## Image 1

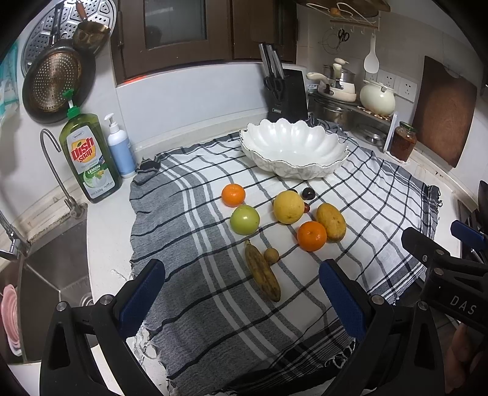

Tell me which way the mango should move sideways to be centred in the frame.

left

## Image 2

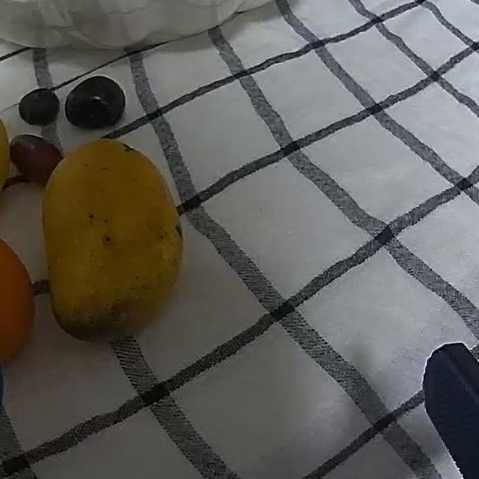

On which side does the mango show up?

left

